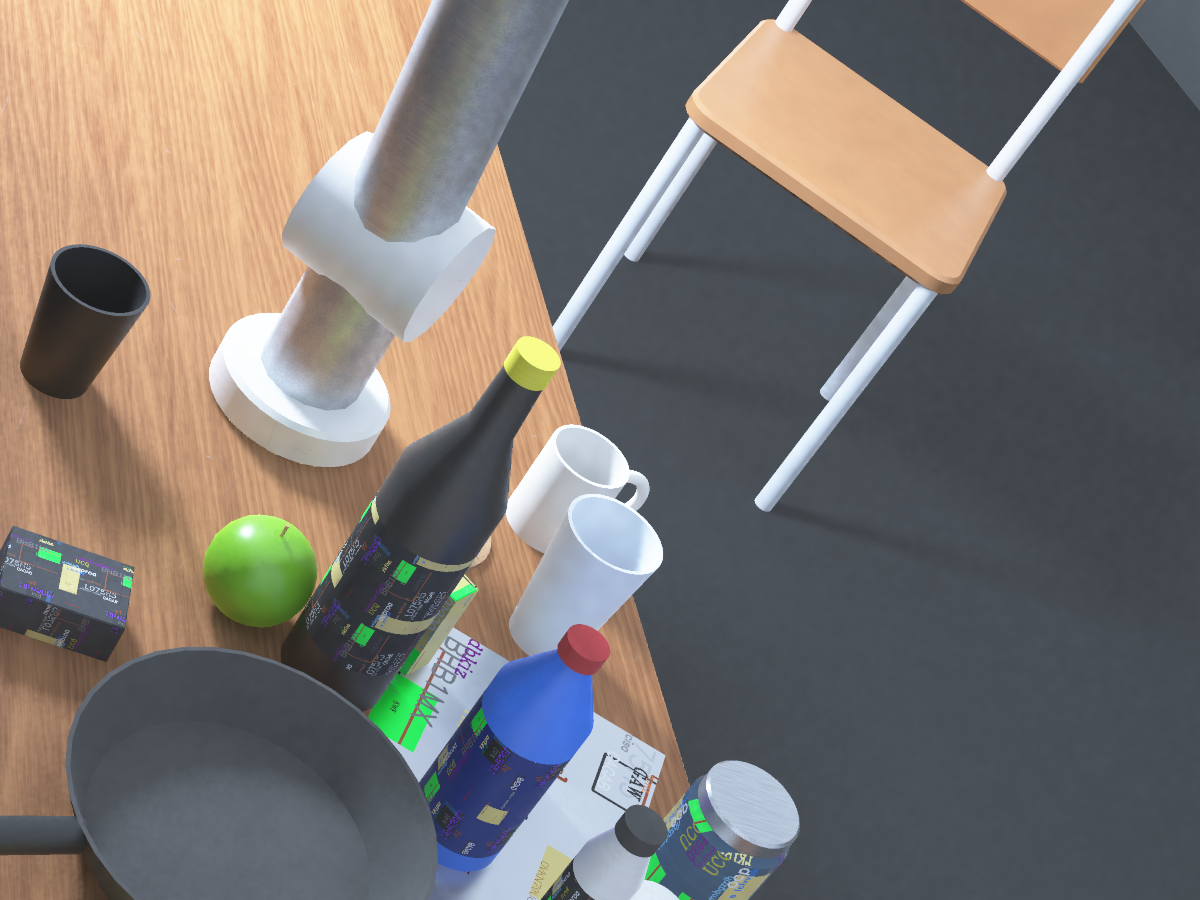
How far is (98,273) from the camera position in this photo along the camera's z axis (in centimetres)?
162.4

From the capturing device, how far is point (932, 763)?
121.02 inches

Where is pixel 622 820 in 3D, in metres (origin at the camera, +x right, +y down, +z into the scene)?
(0.014, 0.225, 1.400)

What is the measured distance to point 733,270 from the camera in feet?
12.398

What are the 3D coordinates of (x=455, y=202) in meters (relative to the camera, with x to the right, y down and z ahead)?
(-0.099, -0.170, 1.584)

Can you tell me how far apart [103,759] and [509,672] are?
0.252 m

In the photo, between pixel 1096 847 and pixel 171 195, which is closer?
pixel 171 195

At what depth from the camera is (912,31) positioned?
4942mm

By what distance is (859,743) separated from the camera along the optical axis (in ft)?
9.924

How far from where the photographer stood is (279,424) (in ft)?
5.507

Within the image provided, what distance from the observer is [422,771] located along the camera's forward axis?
5.046 ft

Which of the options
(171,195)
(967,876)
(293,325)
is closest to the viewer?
(293,325)

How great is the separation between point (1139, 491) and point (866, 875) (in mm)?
1328

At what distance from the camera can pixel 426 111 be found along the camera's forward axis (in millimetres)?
1517

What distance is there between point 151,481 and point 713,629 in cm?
152.2

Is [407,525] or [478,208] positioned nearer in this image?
[407,525]

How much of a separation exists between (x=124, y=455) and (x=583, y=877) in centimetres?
46.0

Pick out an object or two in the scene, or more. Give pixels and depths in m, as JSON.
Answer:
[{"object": "bottle", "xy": [512, 748], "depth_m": 1.422}, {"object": "mug", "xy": [566, 479], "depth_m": 1.736}]
